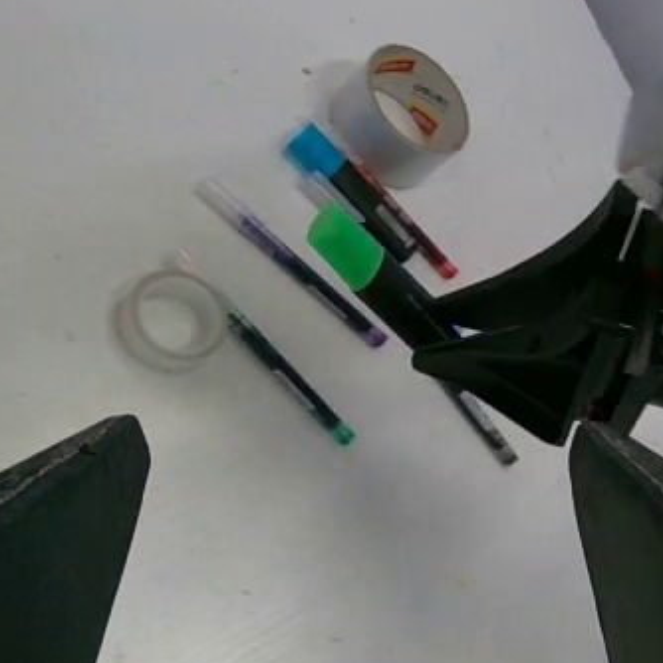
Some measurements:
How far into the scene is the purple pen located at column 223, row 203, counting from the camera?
44.6 centimetres.
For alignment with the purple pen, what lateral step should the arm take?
Left 8.7 centimetres.
